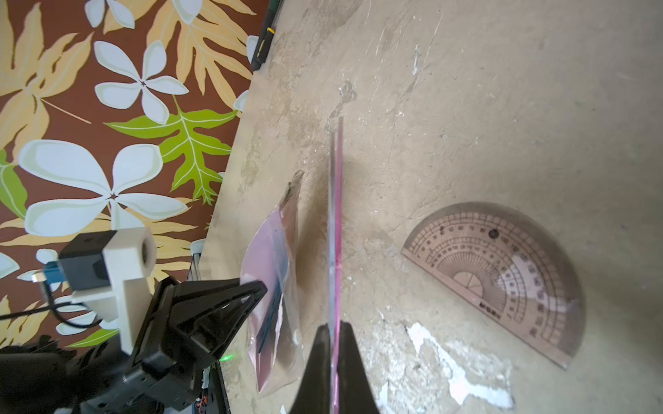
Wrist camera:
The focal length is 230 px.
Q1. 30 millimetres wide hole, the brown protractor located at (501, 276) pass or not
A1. no

